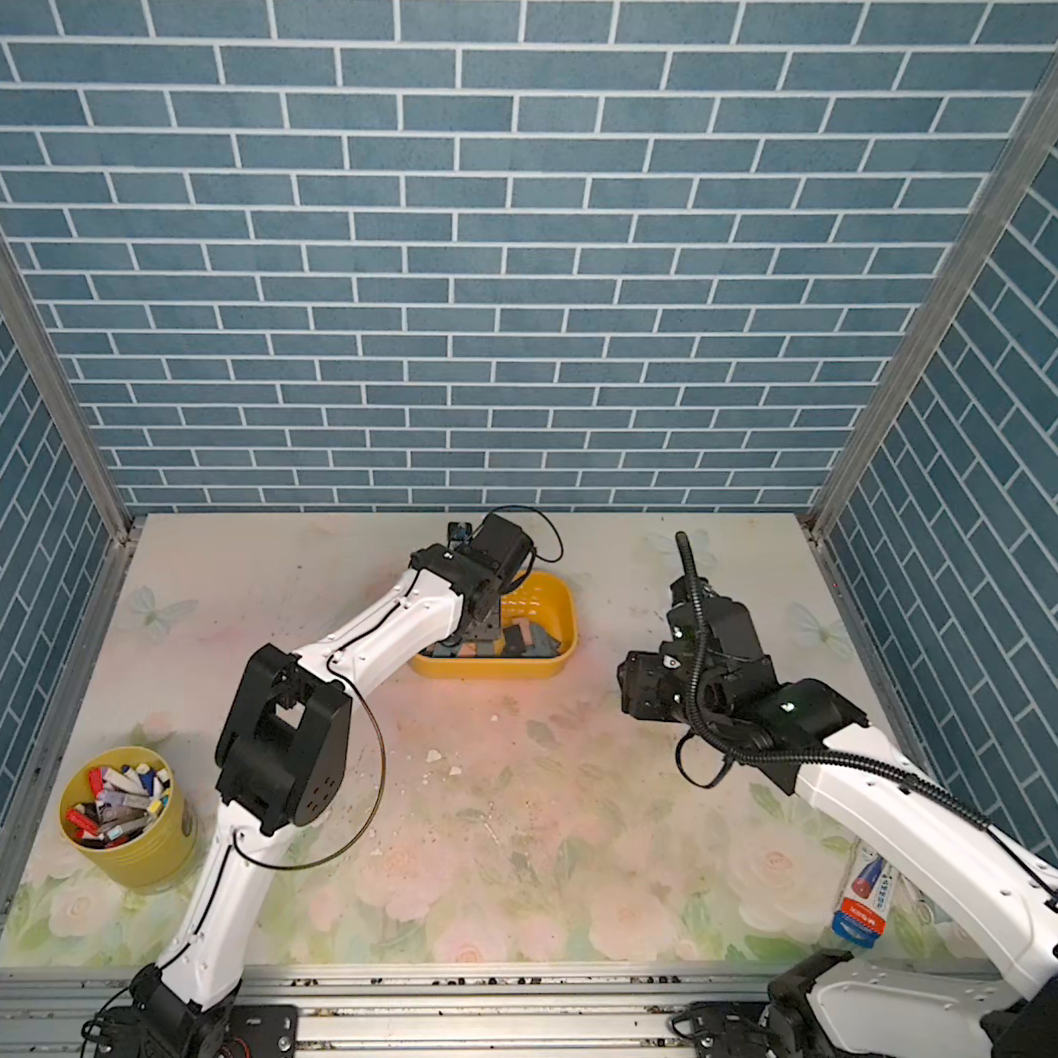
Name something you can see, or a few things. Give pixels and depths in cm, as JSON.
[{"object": "yellow cup of pens", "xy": [119, 807], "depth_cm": 80.6}]
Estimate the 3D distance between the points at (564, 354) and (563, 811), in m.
0.615
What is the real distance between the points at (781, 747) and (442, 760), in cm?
49.1
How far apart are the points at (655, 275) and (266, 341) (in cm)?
52.3
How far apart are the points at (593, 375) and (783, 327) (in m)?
0.258
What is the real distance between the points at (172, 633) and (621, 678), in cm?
66.1
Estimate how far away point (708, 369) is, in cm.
105.1
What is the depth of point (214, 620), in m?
1.105
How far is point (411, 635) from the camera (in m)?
0.657
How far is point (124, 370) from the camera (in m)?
1.045
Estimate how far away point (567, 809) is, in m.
0.920
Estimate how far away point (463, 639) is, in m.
0.892
